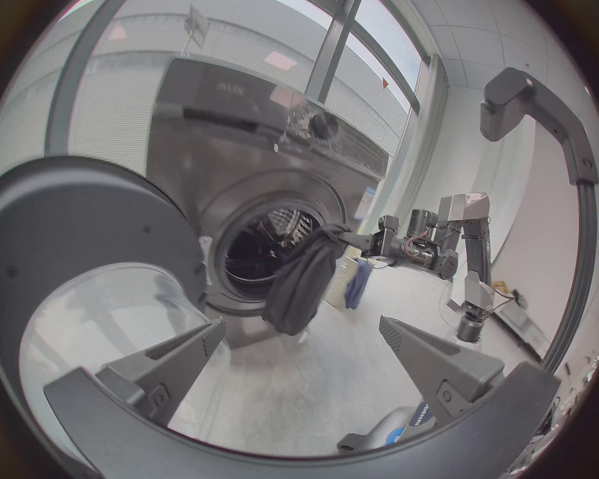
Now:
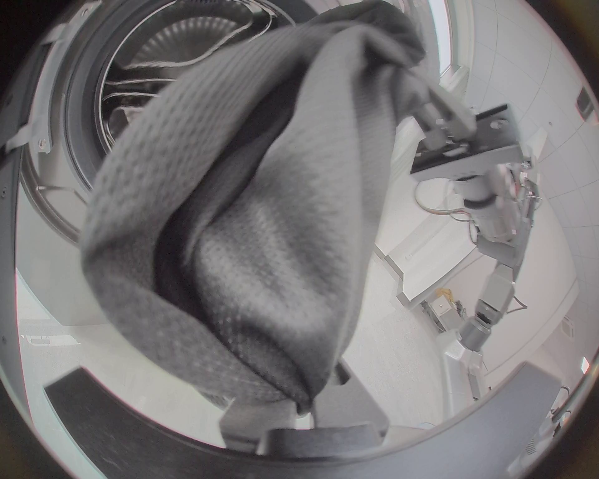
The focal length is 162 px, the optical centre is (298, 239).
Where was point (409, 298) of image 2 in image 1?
[459, 303]
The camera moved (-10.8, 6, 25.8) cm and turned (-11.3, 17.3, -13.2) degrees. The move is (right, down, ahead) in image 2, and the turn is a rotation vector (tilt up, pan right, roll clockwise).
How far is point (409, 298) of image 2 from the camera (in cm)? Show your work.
Match in image 1: (459, 303)
Lens distortion: too large to triangulate
Depth ≈ 141.6 cm
